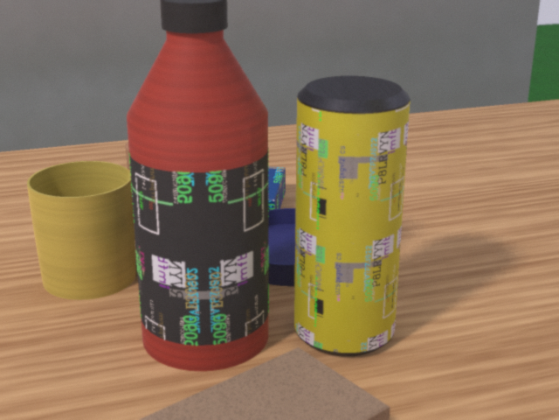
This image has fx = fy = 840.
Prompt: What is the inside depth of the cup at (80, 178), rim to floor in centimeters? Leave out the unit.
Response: 6

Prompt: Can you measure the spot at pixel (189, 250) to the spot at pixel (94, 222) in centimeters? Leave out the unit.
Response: 10

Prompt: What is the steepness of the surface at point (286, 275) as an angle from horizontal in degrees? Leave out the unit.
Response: 88

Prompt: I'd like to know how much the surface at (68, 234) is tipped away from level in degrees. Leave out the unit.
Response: 89

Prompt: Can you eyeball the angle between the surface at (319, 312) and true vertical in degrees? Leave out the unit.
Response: 0

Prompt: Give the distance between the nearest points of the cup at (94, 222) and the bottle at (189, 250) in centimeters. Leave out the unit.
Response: 4

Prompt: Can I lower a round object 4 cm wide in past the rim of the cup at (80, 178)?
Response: Yes

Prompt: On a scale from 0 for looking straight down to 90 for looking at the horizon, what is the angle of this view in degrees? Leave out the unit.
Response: 67

